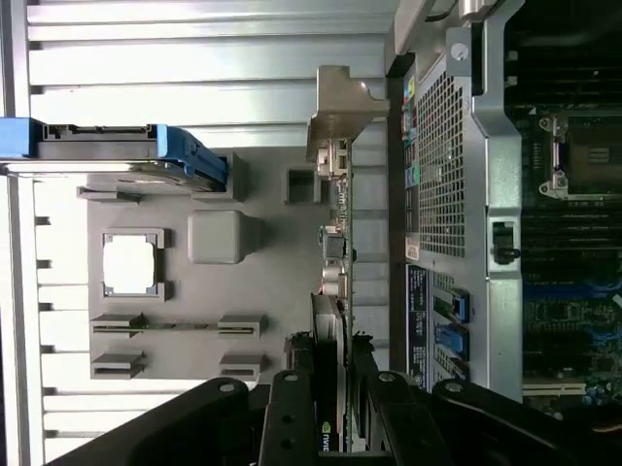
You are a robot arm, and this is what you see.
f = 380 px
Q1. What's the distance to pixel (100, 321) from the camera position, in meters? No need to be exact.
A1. Pixel (100, 321) sits about 0.31 m away.

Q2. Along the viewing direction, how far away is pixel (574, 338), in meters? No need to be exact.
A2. 0.32 m from the camera.

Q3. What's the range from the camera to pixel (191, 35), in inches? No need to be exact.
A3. Its depth is about 13 in.

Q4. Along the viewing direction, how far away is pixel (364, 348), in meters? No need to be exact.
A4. Pixel (364, 348) sits about 0.14 m away.

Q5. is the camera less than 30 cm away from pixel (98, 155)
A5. yes

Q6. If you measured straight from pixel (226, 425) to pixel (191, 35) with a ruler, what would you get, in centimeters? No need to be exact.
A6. The distance is about 34 cm.

